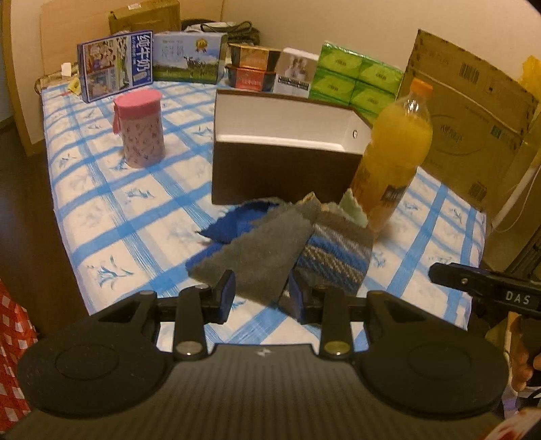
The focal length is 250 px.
Distance of point (177, 202) from the lens?
=> 0.405 meters
At which pixel can you see the orange juice bottle, and how far away, in m? It may not be in the frame, in which case answer "not visible".
=> (396, 149), 0.294 meters
At which pixel can you see the pink canister, and how far away, in m? It may not be in the frame, in which case answer "not visible".
=> (140, 132), 0.406 meters
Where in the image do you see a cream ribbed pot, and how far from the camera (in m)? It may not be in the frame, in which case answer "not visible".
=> not visible
What is the depth value of the brown box at (281, 169)? It may not be in the frame, in which case answer "not visible".
=> 0.379 meters
Locate a grey swatch and estimate the distance from the camera (m). It may not be in the frame, in which case answer "not visible".
=> (257, 254), 0.308 meters
